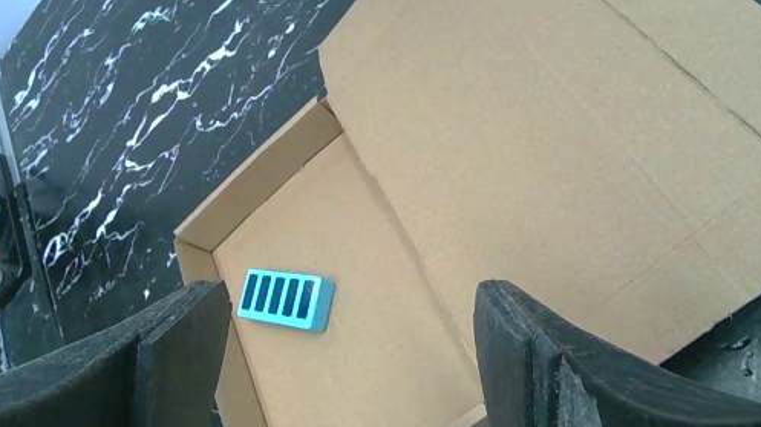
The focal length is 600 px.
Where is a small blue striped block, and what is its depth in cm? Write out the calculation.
Location: (284, 299)
Endpoints: (280, 325), (291, 273)
Apparent size = sqrt((291 - 280)^2 + (325 - 273)^2) = 53 px
Real size ≈ 3.0 cm
Depth = focal length * real size / apparent size = 600 * 3.0 / 53 = 34.0 cm
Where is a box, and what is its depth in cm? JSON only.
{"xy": [564, 115], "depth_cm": 24.0}
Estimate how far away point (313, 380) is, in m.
0.328
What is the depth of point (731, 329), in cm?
22.6
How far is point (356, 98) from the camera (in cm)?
32.5
